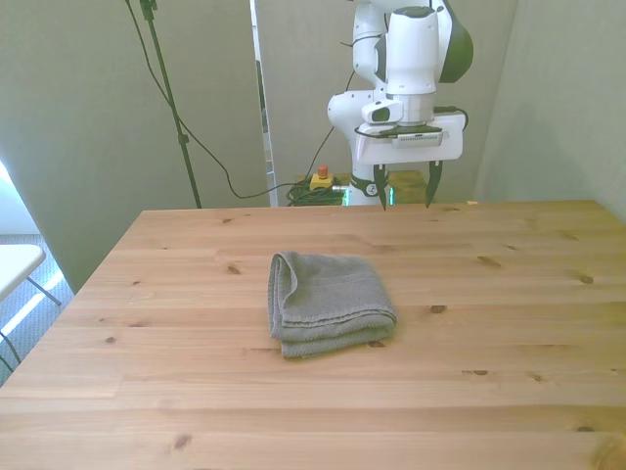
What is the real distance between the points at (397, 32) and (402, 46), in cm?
2.3
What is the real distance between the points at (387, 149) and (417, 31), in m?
0.19
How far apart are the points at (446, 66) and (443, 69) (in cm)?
0.7
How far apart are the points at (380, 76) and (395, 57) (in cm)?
7.6
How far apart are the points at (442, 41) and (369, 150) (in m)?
0.23
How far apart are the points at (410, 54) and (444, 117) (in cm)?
13.8
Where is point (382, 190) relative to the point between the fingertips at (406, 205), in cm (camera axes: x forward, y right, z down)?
-2.6, -5.2, -2.7
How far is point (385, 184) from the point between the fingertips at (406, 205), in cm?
6.8
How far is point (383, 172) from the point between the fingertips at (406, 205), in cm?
9.0
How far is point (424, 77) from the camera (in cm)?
64.1
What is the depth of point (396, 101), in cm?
66.4
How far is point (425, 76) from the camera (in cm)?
64.1
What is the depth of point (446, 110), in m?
0.70
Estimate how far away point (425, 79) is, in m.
0.64
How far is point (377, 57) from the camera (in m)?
0.70
